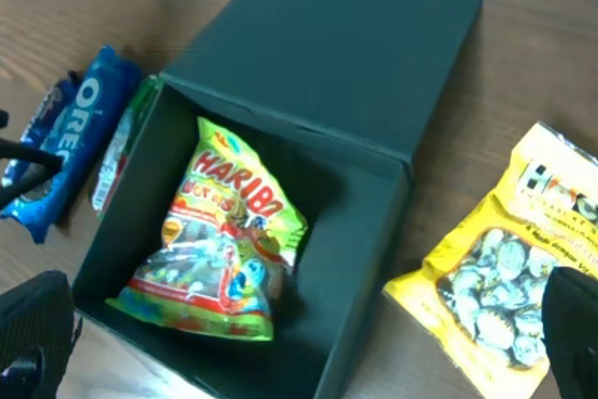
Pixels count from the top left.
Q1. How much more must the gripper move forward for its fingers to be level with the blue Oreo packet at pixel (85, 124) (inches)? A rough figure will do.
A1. ~13in.

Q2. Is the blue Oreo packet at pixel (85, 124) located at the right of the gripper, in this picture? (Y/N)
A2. N.

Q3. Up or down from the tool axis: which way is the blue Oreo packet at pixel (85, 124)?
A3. Down.

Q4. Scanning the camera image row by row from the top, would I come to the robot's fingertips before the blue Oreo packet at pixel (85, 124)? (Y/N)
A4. N.

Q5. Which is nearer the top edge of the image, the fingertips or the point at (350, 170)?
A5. The point at (350, 170).

